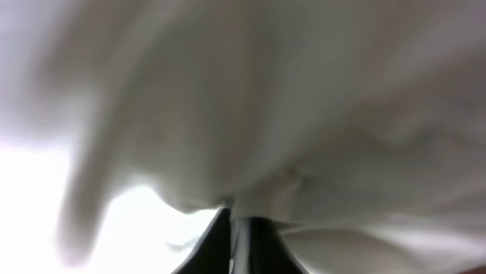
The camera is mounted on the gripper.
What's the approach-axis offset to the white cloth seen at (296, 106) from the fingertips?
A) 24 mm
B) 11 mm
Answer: B)
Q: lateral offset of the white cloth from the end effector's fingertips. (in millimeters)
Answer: Right by 20 mm
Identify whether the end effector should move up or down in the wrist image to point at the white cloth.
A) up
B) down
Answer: A)
